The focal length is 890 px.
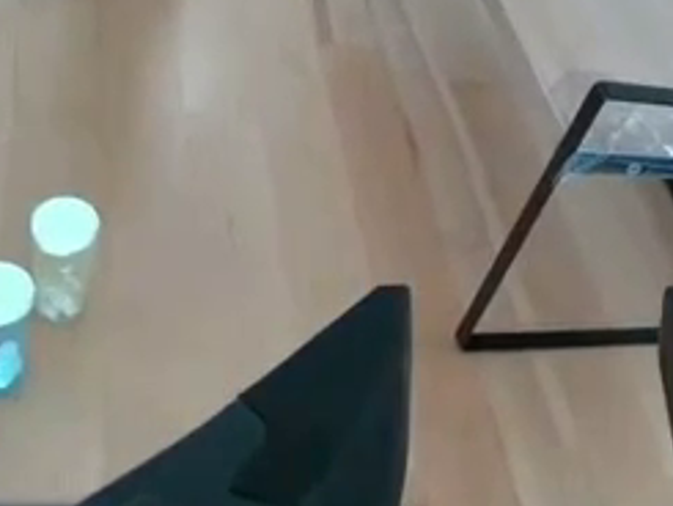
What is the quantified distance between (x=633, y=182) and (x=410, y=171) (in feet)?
0.562

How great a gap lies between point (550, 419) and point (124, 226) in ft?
0.802

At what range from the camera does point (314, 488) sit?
6.5 cm

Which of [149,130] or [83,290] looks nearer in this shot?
[83,290]

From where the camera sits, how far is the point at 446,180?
563 mm

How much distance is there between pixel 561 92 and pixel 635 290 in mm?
193

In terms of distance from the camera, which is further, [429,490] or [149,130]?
[149,130]

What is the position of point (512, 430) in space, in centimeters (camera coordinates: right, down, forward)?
(9.1, 9.0, 45.5)

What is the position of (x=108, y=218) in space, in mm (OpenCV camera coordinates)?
(-117, -19, 478)

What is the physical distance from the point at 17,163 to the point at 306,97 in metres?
0.183

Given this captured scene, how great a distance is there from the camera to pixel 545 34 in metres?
0.427

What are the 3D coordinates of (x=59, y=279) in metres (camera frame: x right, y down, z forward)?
(-0.119, 0.010, 0.404)

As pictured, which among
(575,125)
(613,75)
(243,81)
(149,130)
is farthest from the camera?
(243,81)

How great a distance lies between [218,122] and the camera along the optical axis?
1.783 feet

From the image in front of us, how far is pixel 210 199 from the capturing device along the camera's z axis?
1.651 ft

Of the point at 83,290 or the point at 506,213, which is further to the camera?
the point at 506,213

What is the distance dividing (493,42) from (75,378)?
41.9 centimetres

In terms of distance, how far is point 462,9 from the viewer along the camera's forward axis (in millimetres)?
698

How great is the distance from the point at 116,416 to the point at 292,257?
130 mm

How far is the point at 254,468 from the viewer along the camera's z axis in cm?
6.7

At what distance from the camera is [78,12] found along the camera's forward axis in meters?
0.577

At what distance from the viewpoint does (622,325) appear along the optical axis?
521mm

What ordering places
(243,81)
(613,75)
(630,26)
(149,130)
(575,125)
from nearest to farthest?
1. (575,125)
2. (613,75)
3. (630,26)
4. (149,130)
5. (243,81)
